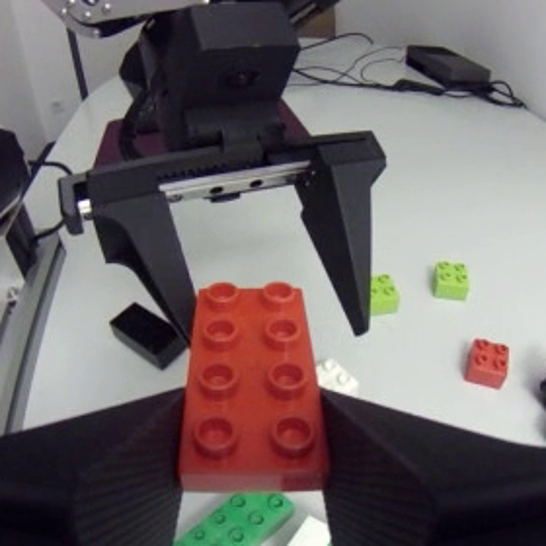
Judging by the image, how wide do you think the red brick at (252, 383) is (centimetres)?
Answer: 3.1 cm
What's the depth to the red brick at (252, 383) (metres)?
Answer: 0.103 m
